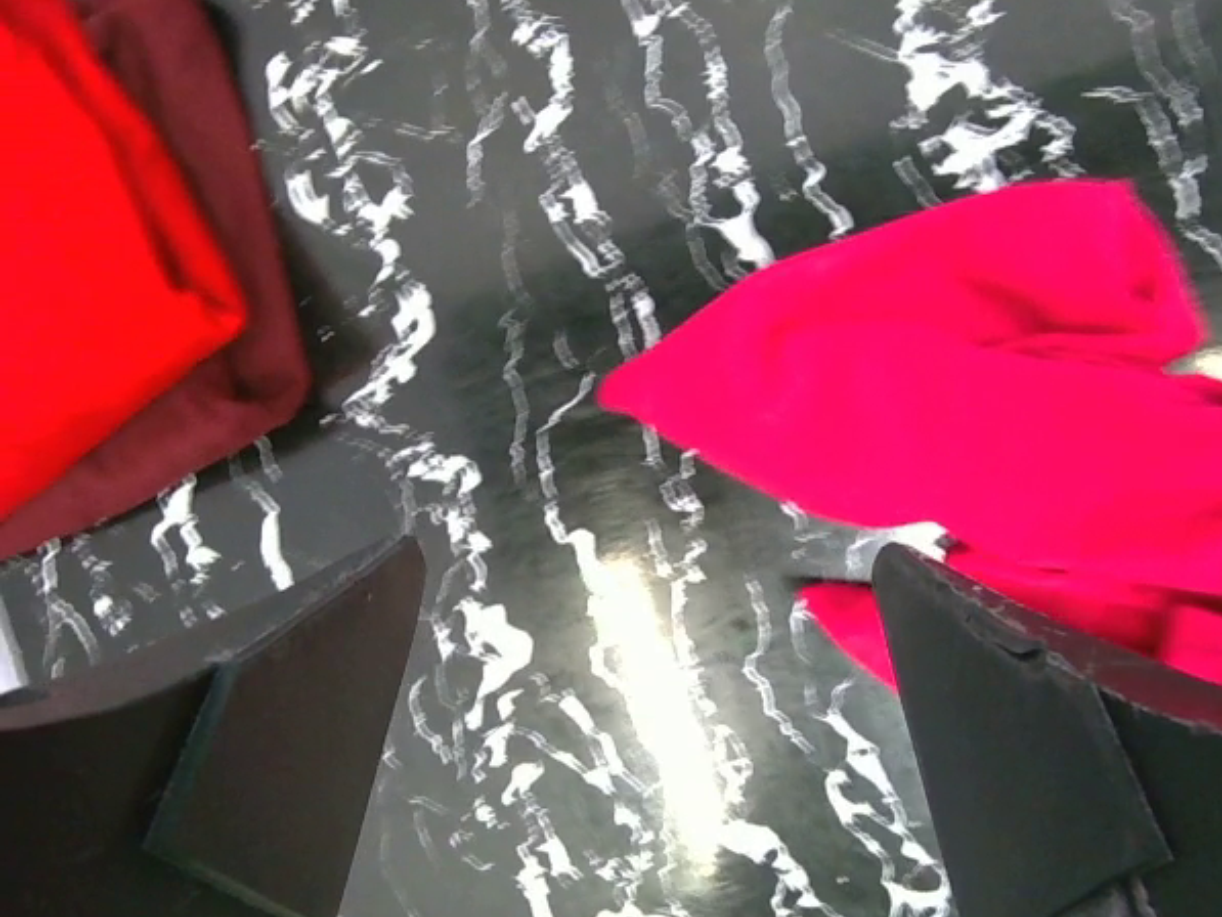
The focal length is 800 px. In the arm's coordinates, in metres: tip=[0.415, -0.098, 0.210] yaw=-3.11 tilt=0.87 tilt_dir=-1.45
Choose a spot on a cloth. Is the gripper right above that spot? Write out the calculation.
Cloth: pixel (952, 365)
Where the gripper would land: (700, 510)
Error right in the picture ≈ 0.093 m
Error up in the picture ≈ 0.056 m
Picture right, in the arm's axes = (cos(yaw), sin(yaw)) = (cos(-3.11), sin(-3.11)) = (-1.000, -0.032)
Picture up, in the arm's axes = (-sin(yaw), cos(yaw)) = (0.032, -1.000)
Move = error right * picture right + error up * picture up = 0.093 * (-1.000, -0.032) + 0.056 * (0.032, -1.000) = (-0.091, -0.059) m
New position = tip + move = (0.415, -0.098) + (-0.091, -0.059) = (0.324, -0.157) m
Length of the move = sqrt((-0.091)^2 + (-0.059)^2) = 0.108 m
Lined up (within 0.02 m)? 0.108 >= 0.02, so no
